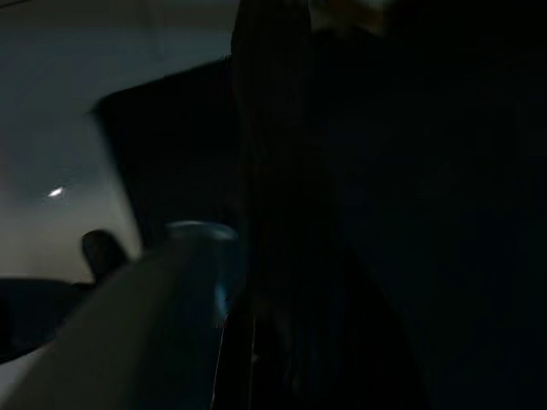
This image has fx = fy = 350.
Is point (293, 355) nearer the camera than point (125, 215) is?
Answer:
yep
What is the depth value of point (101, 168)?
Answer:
0.633 metres
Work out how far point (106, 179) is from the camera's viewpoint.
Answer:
0.631 metres
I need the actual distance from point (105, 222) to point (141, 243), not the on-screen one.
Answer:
0.075 metres
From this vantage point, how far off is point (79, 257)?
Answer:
0.631 metres
